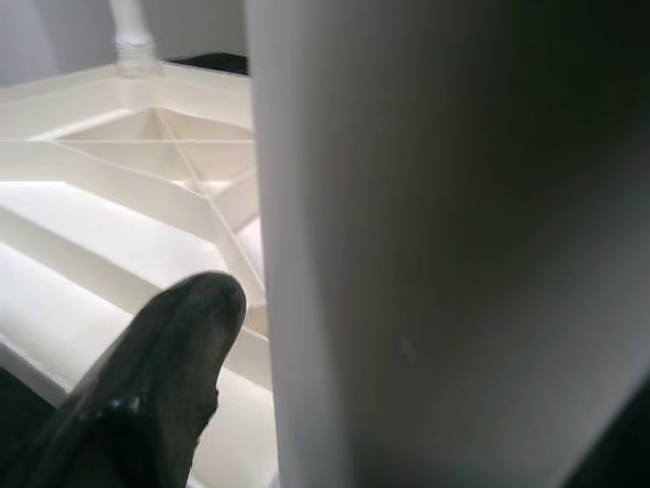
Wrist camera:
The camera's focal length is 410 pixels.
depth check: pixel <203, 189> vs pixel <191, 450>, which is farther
pixel <203, 189>
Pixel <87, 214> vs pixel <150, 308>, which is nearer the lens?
pixel <150, 308>
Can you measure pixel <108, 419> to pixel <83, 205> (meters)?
0.220
